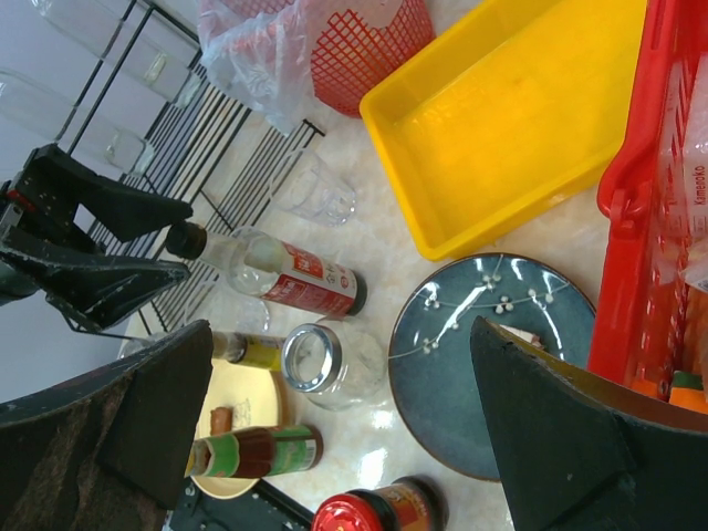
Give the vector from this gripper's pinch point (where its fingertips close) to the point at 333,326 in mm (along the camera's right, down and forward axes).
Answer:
(-18, 41, 309)

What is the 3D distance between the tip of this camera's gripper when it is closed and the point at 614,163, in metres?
0.14

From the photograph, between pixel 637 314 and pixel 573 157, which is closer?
pixel 637 314

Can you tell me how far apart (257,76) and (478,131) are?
257mm

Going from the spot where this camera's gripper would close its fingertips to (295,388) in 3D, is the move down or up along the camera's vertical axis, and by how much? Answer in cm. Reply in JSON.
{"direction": "down", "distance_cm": 10.1}

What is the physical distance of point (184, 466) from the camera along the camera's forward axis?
122 millimetres

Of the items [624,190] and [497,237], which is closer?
[624,190]

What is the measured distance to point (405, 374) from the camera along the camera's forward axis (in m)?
0.46

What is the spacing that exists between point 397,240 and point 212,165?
442 mm

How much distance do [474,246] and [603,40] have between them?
258 mm

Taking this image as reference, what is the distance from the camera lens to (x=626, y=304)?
0.18 meters

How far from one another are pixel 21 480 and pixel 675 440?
0.296ft

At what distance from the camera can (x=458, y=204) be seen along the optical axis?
499mm

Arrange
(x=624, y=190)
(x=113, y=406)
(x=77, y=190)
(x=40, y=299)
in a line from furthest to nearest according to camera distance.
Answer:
(x=40, y=299)
(x=77, y=190)
(x=624, y=190)
(x=113, y=406)

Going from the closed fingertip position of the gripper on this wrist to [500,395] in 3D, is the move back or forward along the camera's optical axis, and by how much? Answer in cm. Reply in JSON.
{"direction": "back", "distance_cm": 2.9}

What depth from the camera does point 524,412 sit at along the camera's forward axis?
104 mm

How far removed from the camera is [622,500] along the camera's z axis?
6.9cm

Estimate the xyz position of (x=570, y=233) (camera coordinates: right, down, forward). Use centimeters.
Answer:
(21.2, -3.4, 42.3)

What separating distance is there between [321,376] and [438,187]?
26.0 centimetres

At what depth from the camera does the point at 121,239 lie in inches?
15.61

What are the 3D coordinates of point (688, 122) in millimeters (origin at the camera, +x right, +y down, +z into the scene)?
(186, -81, 238)

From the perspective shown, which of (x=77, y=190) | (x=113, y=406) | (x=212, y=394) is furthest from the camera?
(x=212, y=394)

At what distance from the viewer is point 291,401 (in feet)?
1.85

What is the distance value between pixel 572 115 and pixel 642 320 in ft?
1.08

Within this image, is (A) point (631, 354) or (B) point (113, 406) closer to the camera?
(B) point (113, 406)

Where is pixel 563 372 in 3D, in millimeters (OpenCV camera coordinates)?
(47, 23, 97)

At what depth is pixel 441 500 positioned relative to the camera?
0.43m
